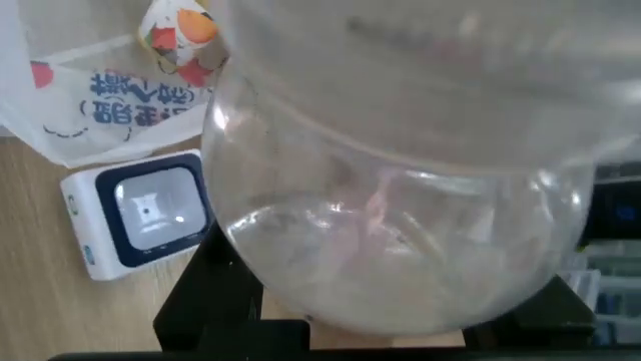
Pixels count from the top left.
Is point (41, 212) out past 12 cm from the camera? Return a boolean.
true
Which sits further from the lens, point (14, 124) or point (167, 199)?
point (167, 199)
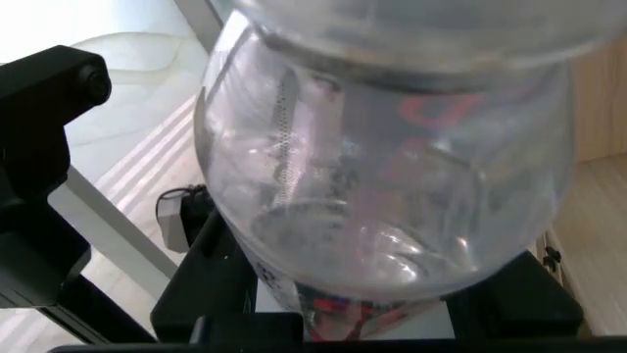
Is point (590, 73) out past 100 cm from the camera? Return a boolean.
false
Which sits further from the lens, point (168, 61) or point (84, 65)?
point (168, 61)
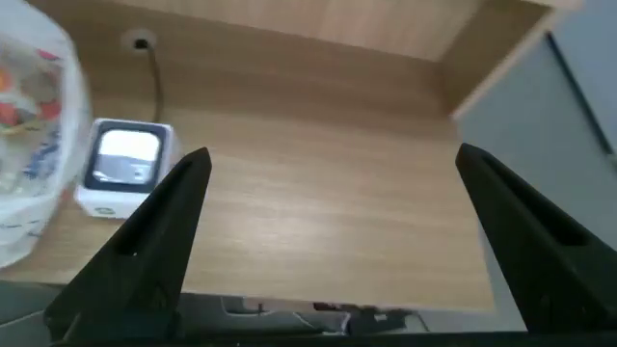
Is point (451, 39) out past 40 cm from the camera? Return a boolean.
true
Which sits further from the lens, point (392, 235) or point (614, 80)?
point (614, 80)
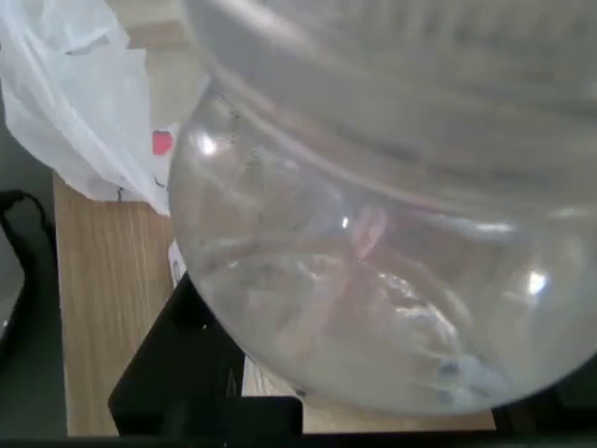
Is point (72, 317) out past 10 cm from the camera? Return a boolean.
true
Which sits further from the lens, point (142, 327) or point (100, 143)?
point (142, 327)
